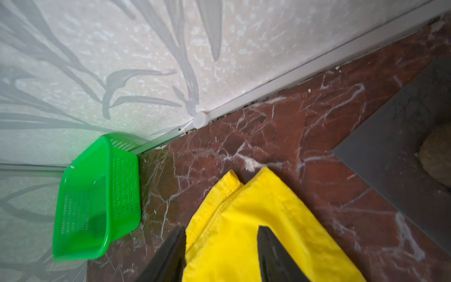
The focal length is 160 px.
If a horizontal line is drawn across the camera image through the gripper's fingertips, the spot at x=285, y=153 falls above it.
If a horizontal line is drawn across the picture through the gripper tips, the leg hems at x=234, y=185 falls above it.
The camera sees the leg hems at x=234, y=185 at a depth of 10.9 inches.
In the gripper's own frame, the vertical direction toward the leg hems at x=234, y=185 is down.
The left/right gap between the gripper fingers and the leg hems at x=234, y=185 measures 0.8 inches right.
